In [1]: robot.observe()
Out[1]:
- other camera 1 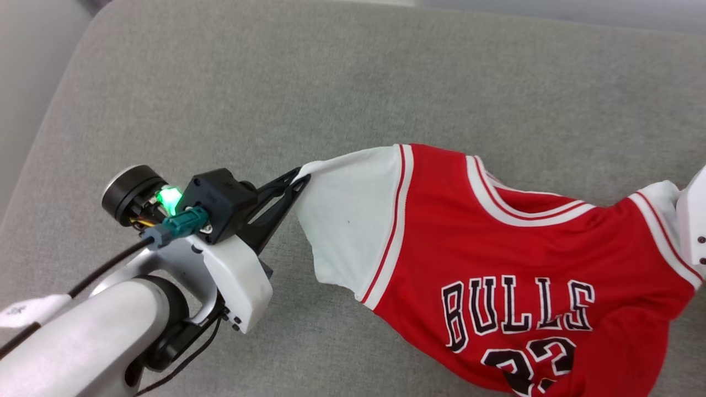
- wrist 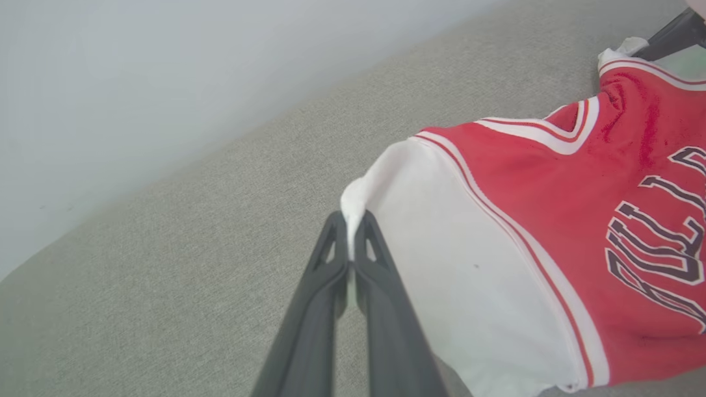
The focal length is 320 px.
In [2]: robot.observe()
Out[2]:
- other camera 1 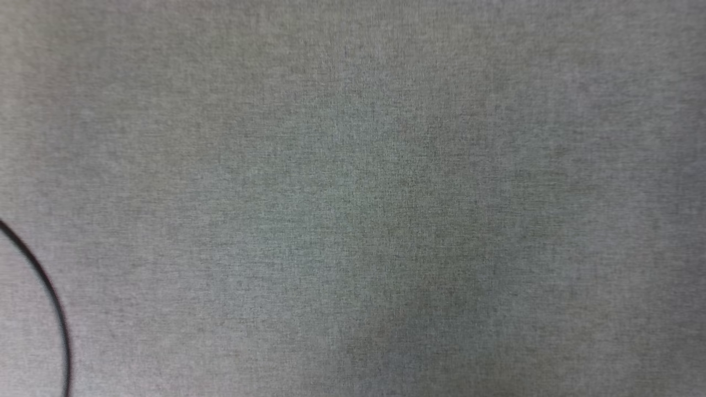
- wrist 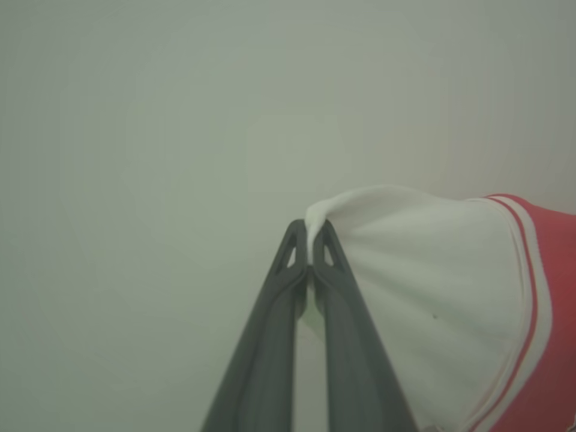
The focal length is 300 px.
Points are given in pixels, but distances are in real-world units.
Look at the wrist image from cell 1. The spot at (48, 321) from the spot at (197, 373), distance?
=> The spot at (48, 321) and the spot at (197, 373) sit about 7.5 inches from each other.
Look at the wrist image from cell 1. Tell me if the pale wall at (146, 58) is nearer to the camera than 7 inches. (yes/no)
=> No
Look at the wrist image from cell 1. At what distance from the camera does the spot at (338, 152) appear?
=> The distance between the lens and the spot at (338, 152) is 13.3 inches.
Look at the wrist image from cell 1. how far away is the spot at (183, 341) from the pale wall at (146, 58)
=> The spot at (183, 341) lies at a distance from the pale wall at (146, 58) of about 15.8 inches.
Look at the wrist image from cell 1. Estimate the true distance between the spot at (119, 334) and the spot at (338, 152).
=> Taking depth into account, the spot at (119, 334) and the spot at (338, 152) are 10.2 inches apart.
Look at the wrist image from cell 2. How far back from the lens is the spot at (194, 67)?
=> The spot at (194, 67) has a depth from the camera of 11.0 inches.
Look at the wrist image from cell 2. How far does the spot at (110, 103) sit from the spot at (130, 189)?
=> The spot at (130, 189) and the spot at (110, 103) are 3.2 inches apart.
